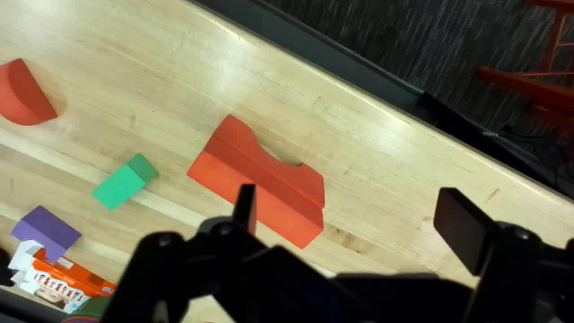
The camera is separated from the purple block @ 47,231 by 48.5 cm.
The small green arch block @ 120,186 is roughly 3.7 cm across.
The true length of the small green arch block @ 120,186, not its pixel size, is 8.3 cm.
The real-world distance between the small green arch block @ 120,186 and the purple block @ 47,231 is approximately 16.2 cm.
